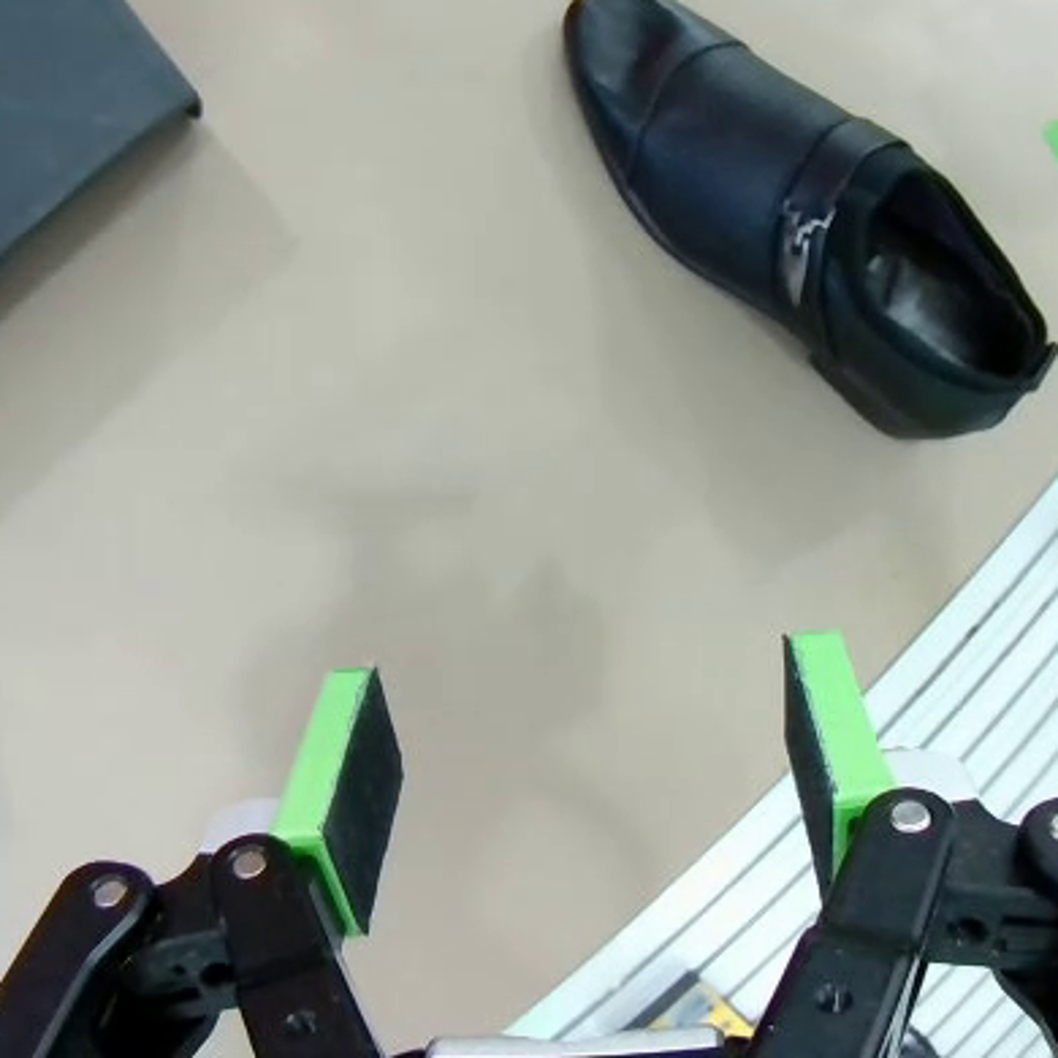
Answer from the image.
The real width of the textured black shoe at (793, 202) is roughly 9.8 centimeters.
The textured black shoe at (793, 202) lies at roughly 39.6 centimeters from the camera.
